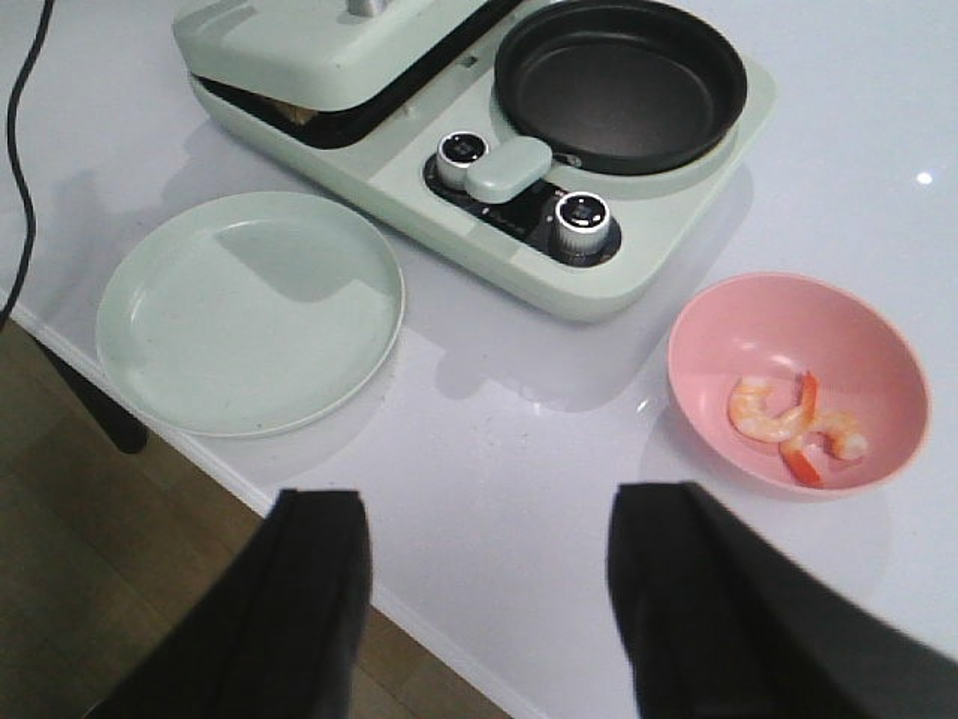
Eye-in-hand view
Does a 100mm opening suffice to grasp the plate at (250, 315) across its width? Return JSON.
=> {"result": false}
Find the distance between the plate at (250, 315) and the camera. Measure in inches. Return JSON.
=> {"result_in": 18.4}
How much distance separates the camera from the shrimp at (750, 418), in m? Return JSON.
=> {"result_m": 0.419}
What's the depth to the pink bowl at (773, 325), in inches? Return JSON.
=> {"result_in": 17.1}
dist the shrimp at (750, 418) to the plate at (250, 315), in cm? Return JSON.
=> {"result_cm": 30.8}
